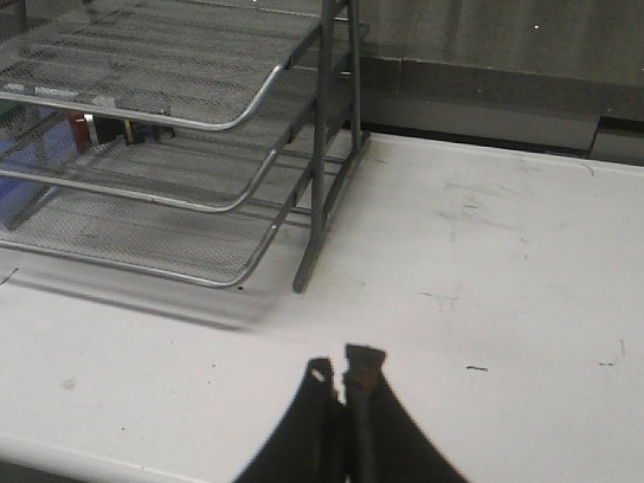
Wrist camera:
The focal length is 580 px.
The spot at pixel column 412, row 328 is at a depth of 17.9 inches.
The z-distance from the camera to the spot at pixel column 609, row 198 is 23.6 inches.
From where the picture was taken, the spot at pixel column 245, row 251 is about 20.5 inches away.
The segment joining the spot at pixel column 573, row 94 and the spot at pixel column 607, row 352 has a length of 11.8 inches.
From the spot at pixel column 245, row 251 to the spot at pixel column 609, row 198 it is 14.8 inches.
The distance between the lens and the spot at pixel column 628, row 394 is 15.9 inches.
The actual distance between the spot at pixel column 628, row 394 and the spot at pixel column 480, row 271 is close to 5.9 inches.
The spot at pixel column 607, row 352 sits 17.2 inches from the camera.
